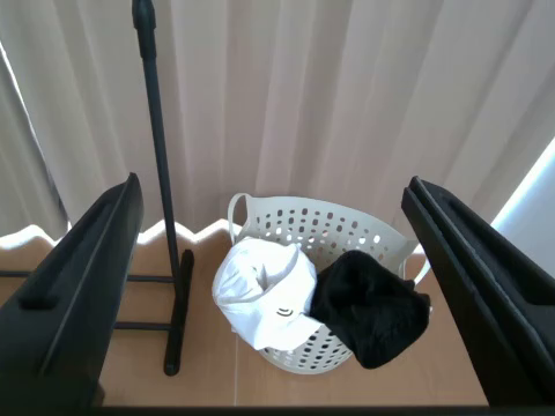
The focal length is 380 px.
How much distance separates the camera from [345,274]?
0.766m

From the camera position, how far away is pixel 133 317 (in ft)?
3.454

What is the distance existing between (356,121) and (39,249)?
1.081 meters

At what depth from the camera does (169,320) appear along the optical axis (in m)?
1.057

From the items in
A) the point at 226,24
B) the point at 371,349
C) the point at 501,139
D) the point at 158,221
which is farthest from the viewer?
the point at 158,221

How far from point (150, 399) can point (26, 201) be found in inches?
28.59

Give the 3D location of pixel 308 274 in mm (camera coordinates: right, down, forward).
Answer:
(62, 139, 783)

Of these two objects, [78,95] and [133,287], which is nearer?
[78,95]

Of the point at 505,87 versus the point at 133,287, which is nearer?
the point at 505,87

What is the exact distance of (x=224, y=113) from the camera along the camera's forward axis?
0.998m

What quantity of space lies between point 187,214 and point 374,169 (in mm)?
596

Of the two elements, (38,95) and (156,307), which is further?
(156,307)

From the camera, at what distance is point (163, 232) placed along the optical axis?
1300 mm

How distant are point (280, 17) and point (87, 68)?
0.465m

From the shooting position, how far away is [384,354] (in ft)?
2.260

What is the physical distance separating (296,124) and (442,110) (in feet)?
1.224

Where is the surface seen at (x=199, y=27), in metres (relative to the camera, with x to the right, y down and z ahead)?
(-0.173, -0.400, 0.818)

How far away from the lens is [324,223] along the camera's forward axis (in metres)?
1.070

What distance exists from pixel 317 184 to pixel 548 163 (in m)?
0.644

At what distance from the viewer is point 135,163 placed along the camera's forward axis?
1.068 m

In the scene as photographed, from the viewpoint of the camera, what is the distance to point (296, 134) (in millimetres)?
1047

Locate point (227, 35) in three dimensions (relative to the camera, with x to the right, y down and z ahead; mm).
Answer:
(-117, -400, 861)

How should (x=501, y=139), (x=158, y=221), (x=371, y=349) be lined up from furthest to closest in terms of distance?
(x=158, y=221) → (x=501, y=139) → (x=371, y=349)
